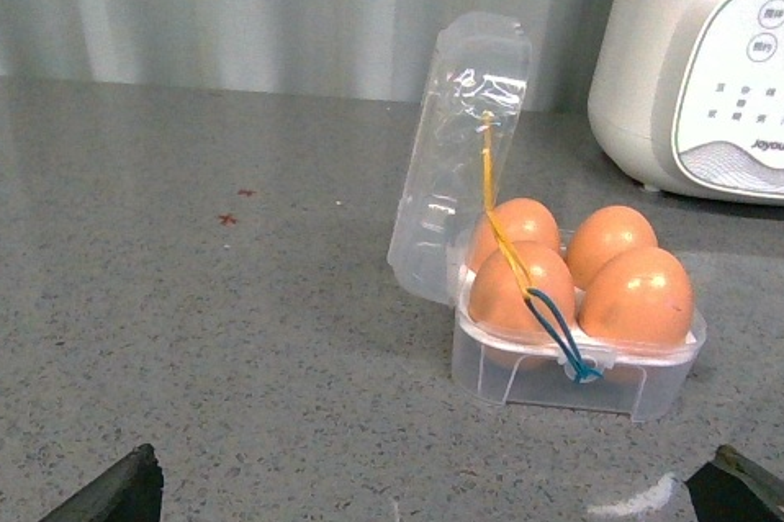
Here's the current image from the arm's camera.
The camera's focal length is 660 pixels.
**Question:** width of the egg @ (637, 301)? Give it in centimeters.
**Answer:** 4.1 cm

